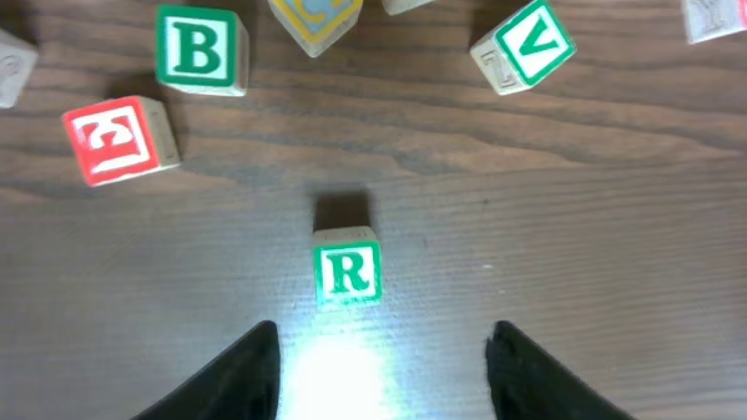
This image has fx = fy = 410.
Determine the axial distance between the fingertips and the small green-lettered wooden cube located at <346, 246>.
1: 3.3 inches 2: 1.7 inches
=> 1
sideways and vertical correction to aim the gripper at the yellow-faced cube located at <316, 1>?
1: right: 1.0 inches, down: 2.9 inches 2: right: 1.0 inches, up: 2.9 inches 3: left: 1.0 inches, down: 2.9 inches 4: left: 1.0 inches, up: 2.9 inches
=> 4
Please estimate how far the yellow-faced cube located at <316, 1> lies ahead of the gripper tips along its pointing axis.
1: 4.4 inches 2: 2.1 inches 3: 1.0 inches
=> 1
